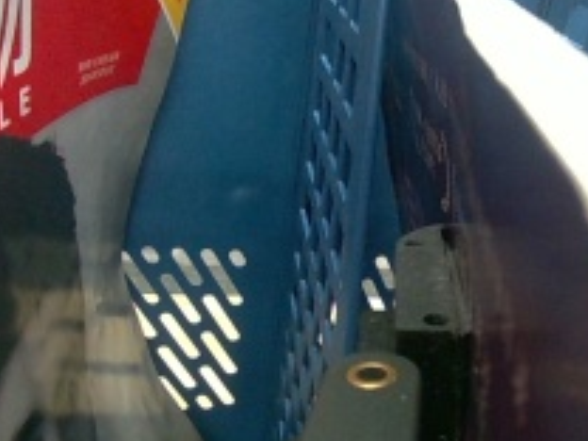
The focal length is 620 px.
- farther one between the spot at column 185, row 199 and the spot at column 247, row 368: The spot at column 247, row 368
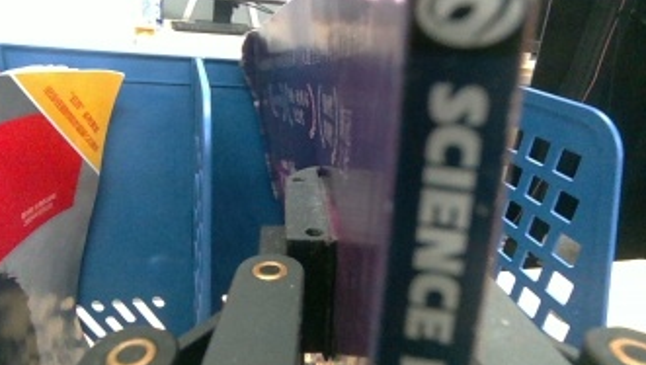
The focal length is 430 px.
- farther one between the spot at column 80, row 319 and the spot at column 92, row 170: The spot at column 80, row 319
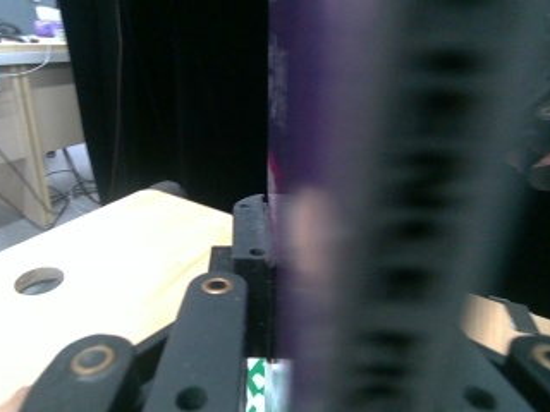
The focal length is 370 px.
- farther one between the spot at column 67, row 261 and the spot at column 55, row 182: The spot at column 55, row 182
